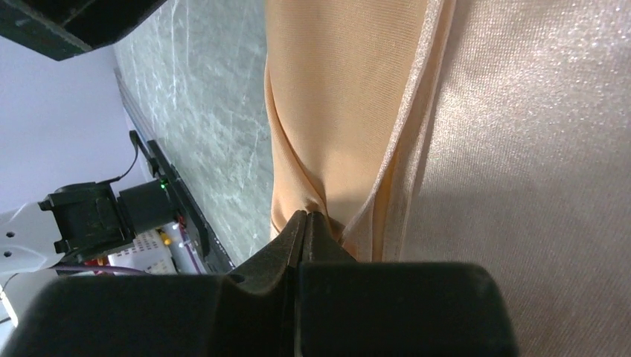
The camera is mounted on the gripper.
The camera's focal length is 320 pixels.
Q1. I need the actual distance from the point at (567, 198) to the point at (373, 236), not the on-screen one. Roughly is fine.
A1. about 0.06 meters

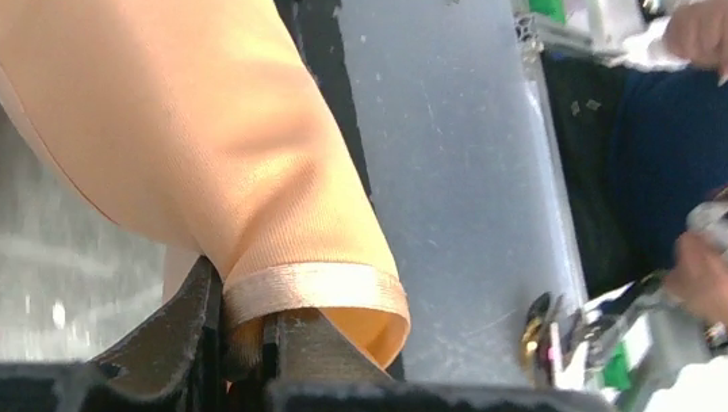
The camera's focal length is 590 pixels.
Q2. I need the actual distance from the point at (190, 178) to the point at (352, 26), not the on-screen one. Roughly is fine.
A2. about 0.37 meters

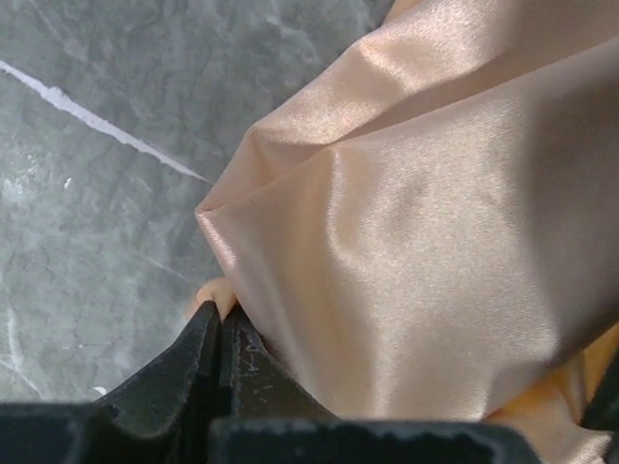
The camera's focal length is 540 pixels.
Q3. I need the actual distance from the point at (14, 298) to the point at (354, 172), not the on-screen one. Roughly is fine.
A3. about 0.14 meters

